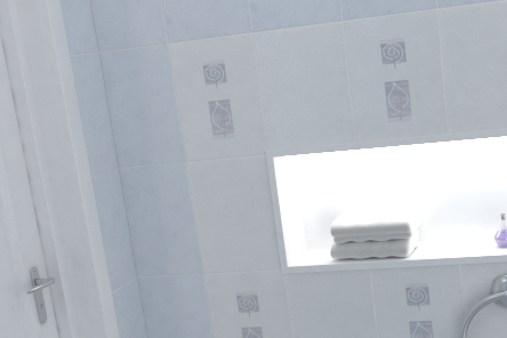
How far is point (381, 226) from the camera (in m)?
2.868
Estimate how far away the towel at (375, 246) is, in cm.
291.4
